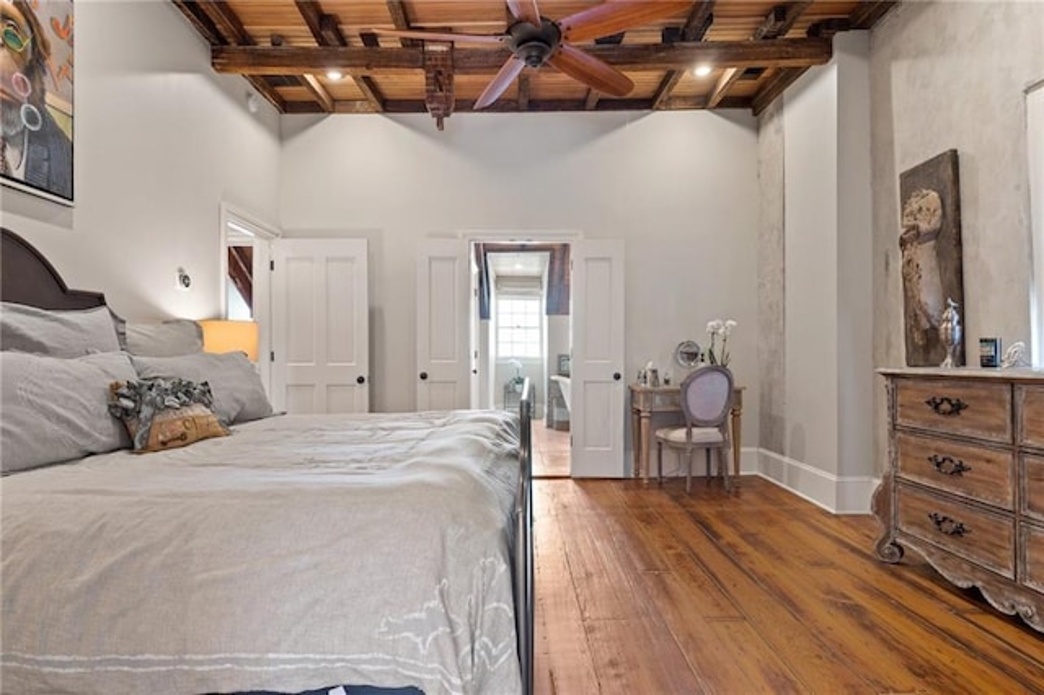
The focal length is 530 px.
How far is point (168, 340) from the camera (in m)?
2.709
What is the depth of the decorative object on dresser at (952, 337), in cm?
279.1
